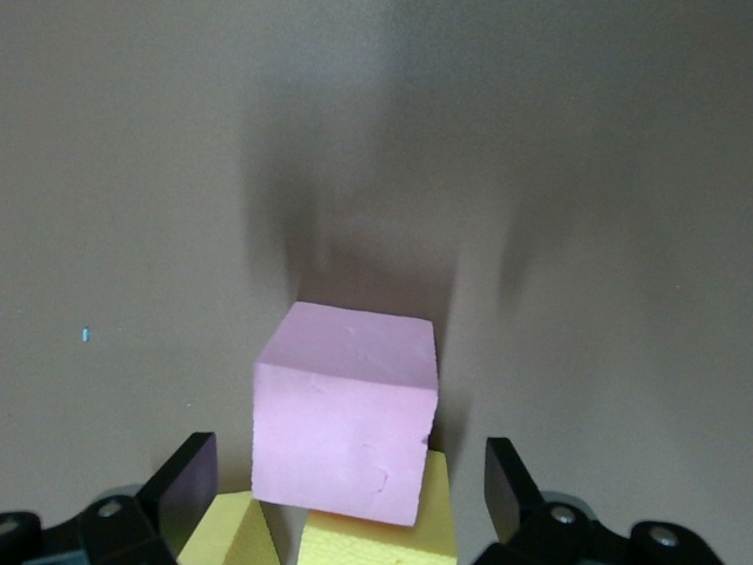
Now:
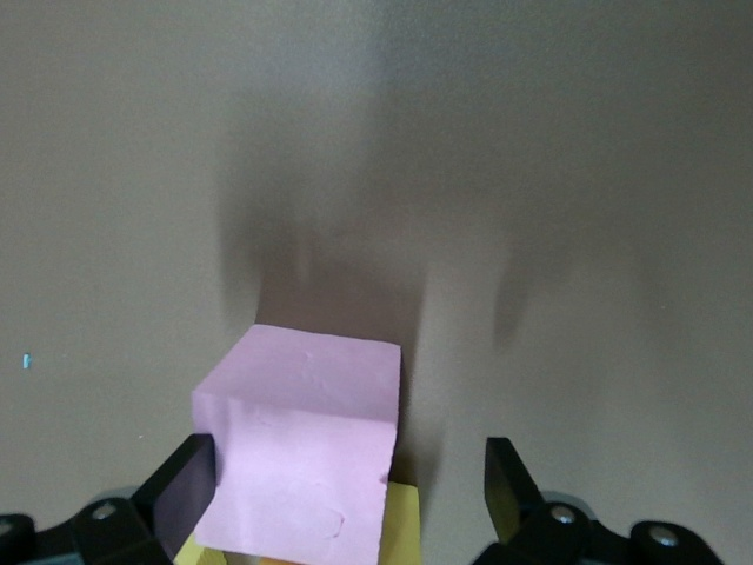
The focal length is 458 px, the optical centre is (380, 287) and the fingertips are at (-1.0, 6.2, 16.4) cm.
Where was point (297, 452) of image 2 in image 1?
[347, 417]
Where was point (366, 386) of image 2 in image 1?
[406, 358]
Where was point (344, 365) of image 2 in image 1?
[383, 339]
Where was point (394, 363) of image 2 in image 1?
[428, 337]
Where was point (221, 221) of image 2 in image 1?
[253, 205]
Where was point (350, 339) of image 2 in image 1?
[385, 316]
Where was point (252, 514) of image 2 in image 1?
[305, 472]
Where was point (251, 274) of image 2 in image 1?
[288, 255]
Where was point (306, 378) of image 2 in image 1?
[351, 350]
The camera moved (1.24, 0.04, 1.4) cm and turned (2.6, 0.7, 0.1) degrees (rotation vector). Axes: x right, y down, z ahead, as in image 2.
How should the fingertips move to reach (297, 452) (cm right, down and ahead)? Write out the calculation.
Match in image 1: (347, 417)
Lens distortion: small
Corrected for the turn = (347, 417) rotated by (-2.6, -0.7, -0.1) degrees = (341, 440)
Shift in x = 341 - 297 = 44 px
Pixels from centre = 341 - 380 = -39 px
Depth = (focal length · move right - pixels from centre · move ahead) / shift = (458 · 1.24 - (-39) · 1.4) / 44 = (567.92 - (-54.6)) / 44 = 622.52 / 44 = 14.1 cm
Right of the camera = (x - centre x) · depth / focal length = (297 - 380) · 14.1 / 458 = -2.6 cm
Down from the camera = (y - centre y) · depth / focal length = (452 - 287) · 14.1 / 458 = 5.1 cm
From the fingertips = (right, down, depth) - fingertips = (-2.6, 5.1, 14.1) - (-1.0, 6.2, 16.4) = (-1.6, -1.1, -2.3) cm
Between the fingers? maybe
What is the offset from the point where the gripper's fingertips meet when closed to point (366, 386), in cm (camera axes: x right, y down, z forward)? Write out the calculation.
Match in image 1: (406, 358)
Lens distortion: small
Corrected for the turn = (406, 358) rotated by (-2.6, -0.7, -0.1) degrees = (401, 379)
Shift in x = 401 - 366 = 35 px
Pixels from centre = 401 - 380 = 21 px
Depth = (focal length · move right - pixels from centre · move ahead) / shift = (458 · 1.24 - 21 · 1.4) / 35 = (567.92 - 29.4) / 35 = 538.52 / 35 = 15.4 cm
Right of the camera = (x - centre x) · depth / focal length = (366 - 380) · 15.4 / 458 = -0.5 cm
Down from the camera = (y - centre y) · depth / focal length = (386 - 287) · 15.4 / 458 = 3.3 cm
From the fingertips = (right, down, depth) - fingertips = (-0.5, 3.3, 15.4) - (-1.0, 6.2, 16.4) = (0.5, -2.9, -1.0) cm
Between the fingers? no
